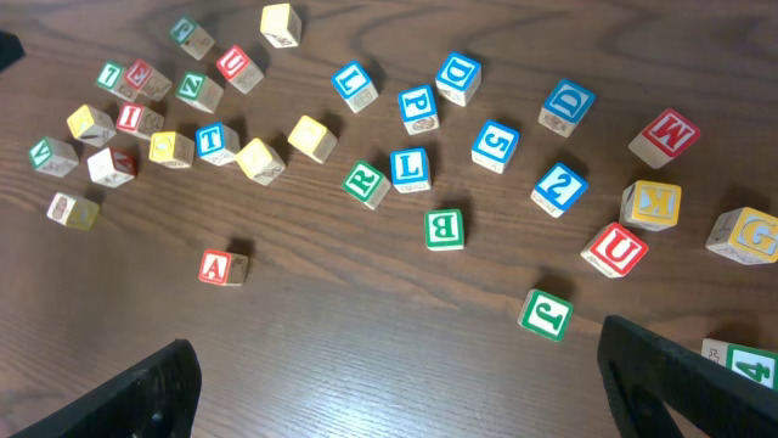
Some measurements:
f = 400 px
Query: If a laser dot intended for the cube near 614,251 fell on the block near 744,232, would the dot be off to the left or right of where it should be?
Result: right
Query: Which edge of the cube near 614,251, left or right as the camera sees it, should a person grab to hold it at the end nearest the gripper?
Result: left
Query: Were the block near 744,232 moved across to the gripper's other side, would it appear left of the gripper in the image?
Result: yes
